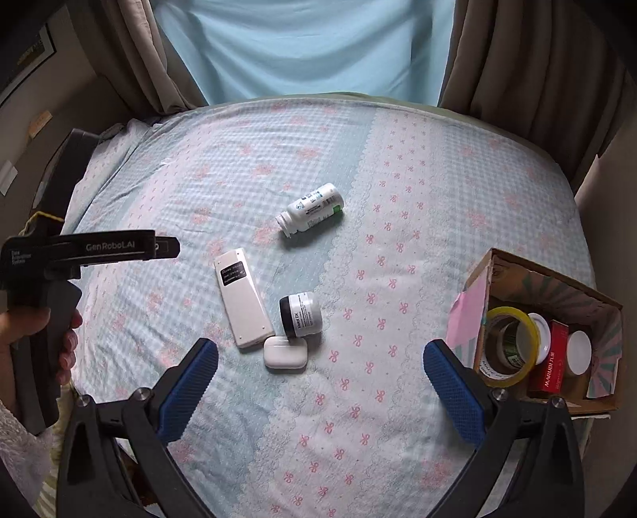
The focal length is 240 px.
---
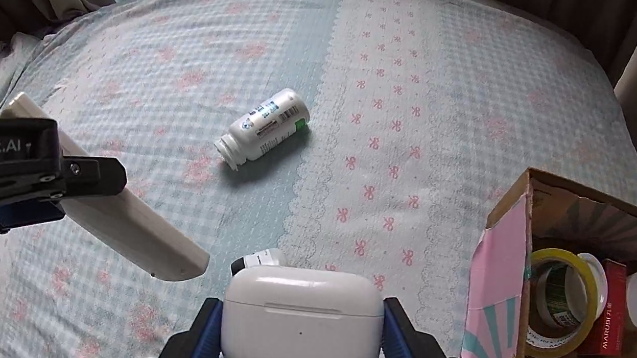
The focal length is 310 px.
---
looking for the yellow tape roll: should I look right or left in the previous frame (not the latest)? right
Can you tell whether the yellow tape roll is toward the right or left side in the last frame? right
